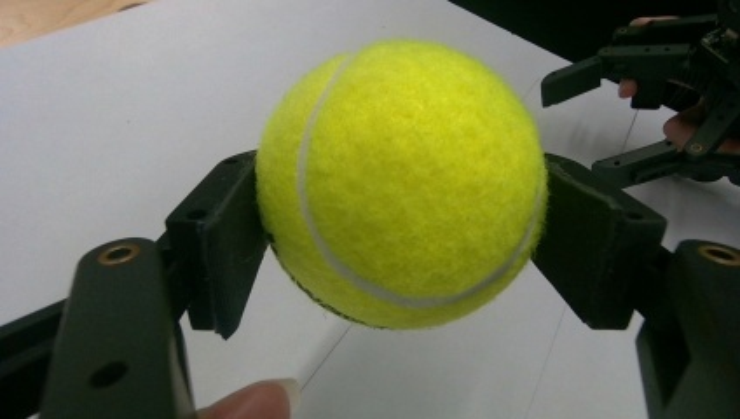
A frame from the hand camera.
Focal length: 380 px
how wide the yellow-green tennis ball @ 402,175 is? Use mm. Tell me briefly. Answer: Just about 66 millimeters.
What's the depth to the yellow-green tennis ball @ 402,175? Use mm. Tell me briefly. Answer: That's 74 millimeters.
